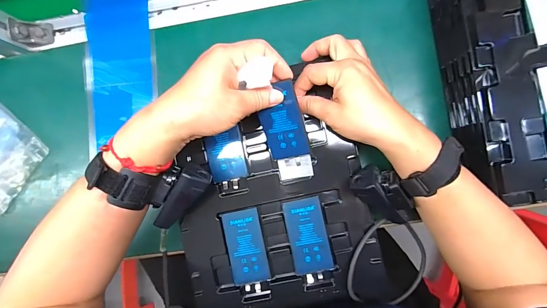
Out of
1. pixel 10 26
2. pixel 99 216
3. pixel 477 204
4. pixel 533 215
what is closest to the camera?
pixel 99 216

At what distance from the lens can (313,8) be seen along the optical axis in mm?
388

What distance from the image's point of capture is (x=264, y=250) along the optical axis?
1.160 ft

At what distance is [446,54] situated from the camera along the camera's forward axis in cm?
35.3

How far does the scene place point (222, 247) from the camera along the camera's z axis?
0.36 meters

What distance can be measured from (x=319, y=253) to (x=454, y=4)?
1.002 feet

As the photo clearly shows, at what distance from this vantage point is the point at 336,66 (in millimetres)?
290

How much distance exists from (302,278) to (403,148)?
0.602ft

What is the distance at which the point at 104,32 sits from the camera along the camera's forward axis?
0.42 m

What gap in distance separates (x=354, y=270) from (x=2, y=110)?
0.50 meters

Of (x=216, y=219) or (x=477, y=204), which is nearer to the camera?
(x=477, y=204)

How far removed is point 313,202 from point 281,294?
0.11 meters

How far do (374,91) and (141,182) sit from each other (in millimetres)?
223

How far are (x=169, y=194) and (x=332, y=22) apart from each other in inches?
11.10

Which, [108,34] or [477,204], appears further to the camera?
[108,34]

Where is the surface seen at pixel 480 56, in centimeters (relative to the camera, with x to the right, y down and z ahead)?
(20.6, -9.7, 30.2)

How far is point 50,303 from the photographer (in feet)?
0.83

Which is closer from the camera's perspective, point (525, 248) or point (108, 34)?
point (525, 248)

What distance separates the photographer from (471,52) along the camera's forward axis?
0.30 metres

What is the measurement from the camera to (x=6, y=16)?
38.6 centimetres

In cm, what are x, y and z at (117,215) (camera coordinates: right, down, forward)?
(-13.5, 5.3, 26.4)

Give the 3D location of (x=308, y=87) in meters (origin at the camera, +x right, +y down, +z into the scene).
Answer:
(0.037, -0.070, 0.321)

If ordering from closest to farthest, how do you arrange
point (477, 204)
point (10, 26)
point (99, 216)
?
point (99, 216)
point (477, 204)
point (10, 26)
